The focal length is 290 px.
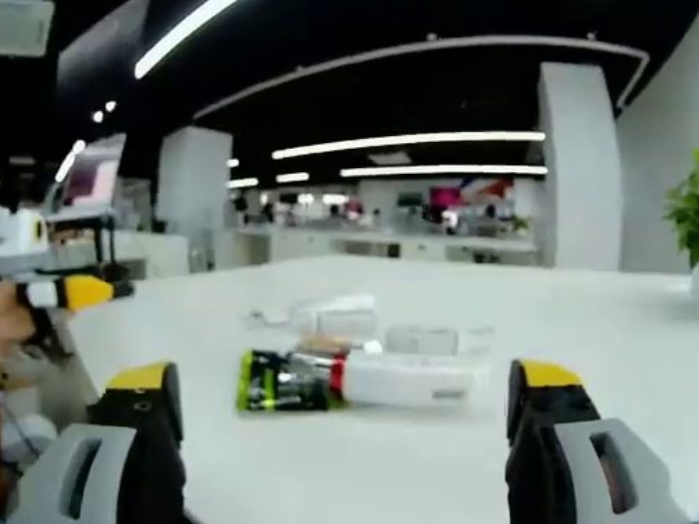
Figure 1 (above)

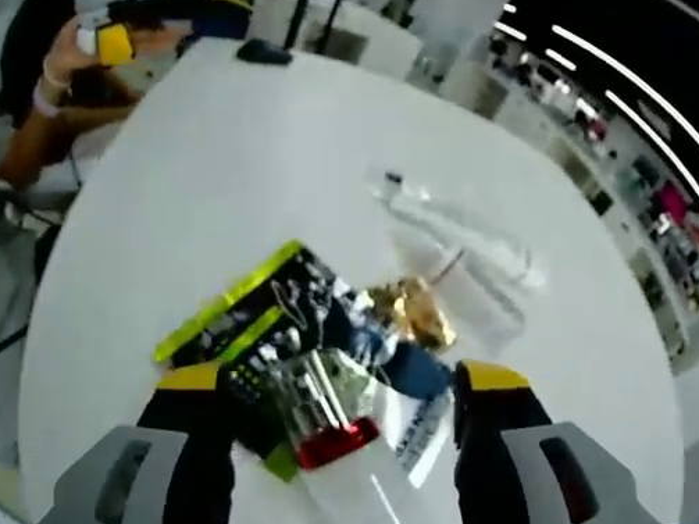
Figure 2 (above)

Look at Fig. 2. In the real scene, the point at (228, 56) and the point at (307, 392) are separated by 0.5 m, point to point.
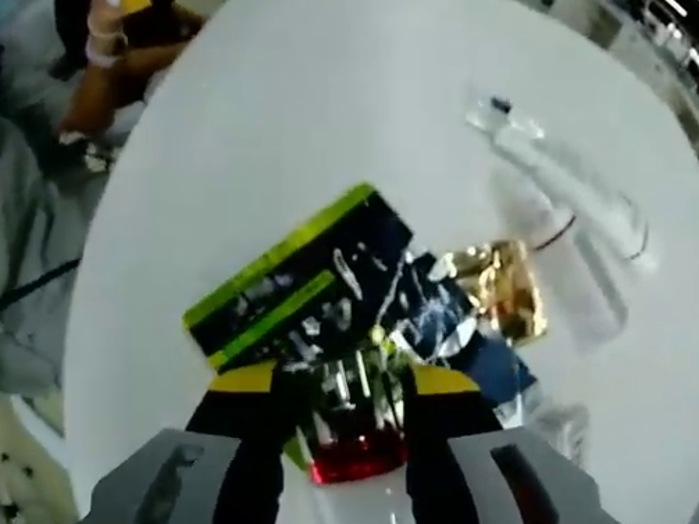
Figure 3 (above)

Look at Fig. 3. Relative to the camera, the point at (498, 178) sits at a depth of 0.2 m.
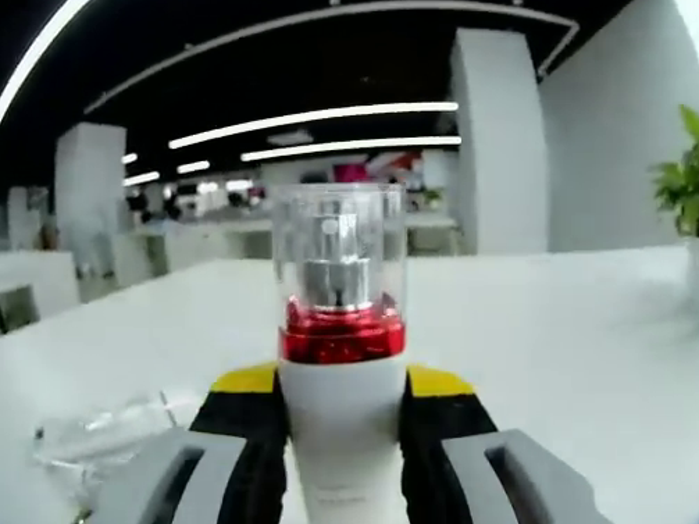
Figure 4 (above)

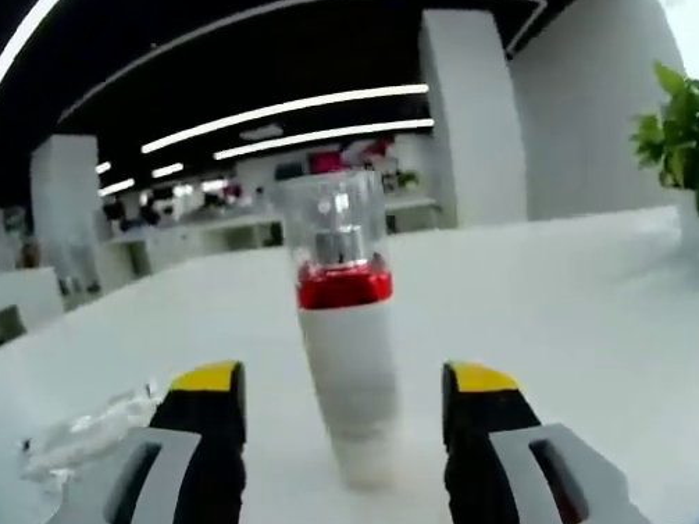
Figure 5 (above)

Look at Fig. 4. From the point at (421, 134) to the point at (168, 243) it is 3.8 m.
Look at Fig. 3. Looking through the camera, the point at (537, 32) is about 0.3 m away.
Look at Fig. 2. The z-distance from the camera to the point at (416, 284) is 0.2 m.
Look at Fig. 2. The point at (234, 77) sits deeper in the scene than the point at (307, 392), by 0.2 m.
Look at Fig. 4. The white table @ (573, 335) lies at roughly 0.3 m from the camera.
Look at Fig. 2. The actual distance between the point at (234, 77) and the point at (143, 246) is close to 0.3 m.
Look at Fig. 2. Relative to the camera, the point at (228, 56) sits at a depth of 0.4 m.
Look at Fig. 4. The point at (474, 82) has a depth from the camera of 2.2 m.
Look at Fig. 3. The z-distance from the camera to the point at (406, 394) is 0.1 m.
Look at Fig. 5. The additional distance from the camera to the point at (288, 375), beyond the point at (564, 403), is 0.1 m.
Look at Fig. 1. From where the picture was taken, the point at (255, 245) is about 3.8 m away.
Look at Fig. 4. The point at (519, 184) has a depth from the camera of 2.3 m.
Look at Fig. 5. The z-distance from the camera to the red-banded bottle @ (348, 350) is 0.1 m.
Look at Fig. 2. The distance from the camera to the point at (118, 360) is 0.1 m.
